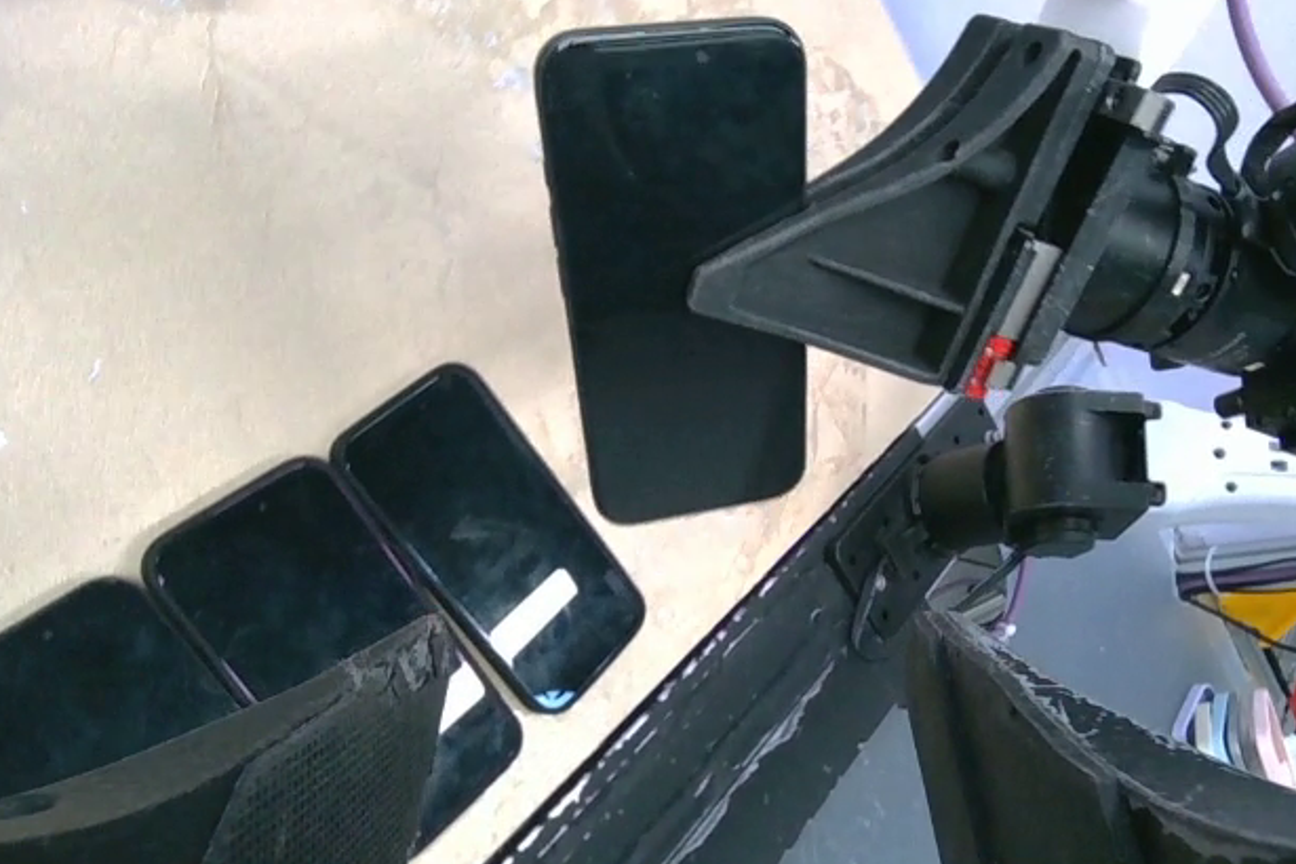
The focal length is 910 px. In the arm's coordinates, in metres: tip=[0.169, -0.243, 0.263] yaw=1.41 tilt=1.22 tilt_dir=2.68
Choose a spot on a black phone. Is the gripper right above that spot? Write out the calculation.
Black phone: at (279, 576)
Where the gripper would land: (284, 690)
Error right in the image ≈ -0.010 m
Error up in the image ≈ 0.040 m
Image right, in the arm's axes = (cos(yaw), sin(yaw)) = (cos(1.41), sin(1.41)) = (0.160, 0.987)
Image up, in the arm's axes = (-sin(yaw), cos(yaw)) = (-0.987, 0.160)
Move = error right × image right + error up × image up = -0.010 × (0.160, 0.987) + 0.040 × (-0.987, 0.160) = (-0.041, -0.003) m
Goal = tip + move = (0.169, -0.243) + (-0.041, -0.003) = (0.128, -0.246) m
Distance to move = √((-0.041)² + (-0.003)²) = 0.041 m
Lined up (within 0.02 m)? 0.041 ≥ 0.02, so no
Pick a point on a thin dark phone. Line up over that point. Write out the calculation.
Thin dark phone: at (87, 685)
Where the gripper would land: (284, 690)
Error right in the image ≈ -0.061 m
Error up in the image ≈ -0.002 m
Image right, in the arm's axes = (cos(yaw), sin(yaw)) = (cos(1.41), sin(1.41)) = (0.160, 0.987)
Image up, in the arm's axes = (-sin(yaw), cos(yaw)) = (-0.987, 0.160)
Move = error right × image right + error up × image up = -0.061 × (0.160, 0.987) + (-0.002) × (-0.987, 0.160) = (-0.008, -0.061) m
Goal = tip + move = (0.169, -0.243) + (-0.008, -0.061) = (0.161, -0.304) m
Distance to move = √((-0.008)² + (-0.061)²) = 0.062 m
Already lined up (within 0.02 m)? 0.062 ≥ 0.02, so no
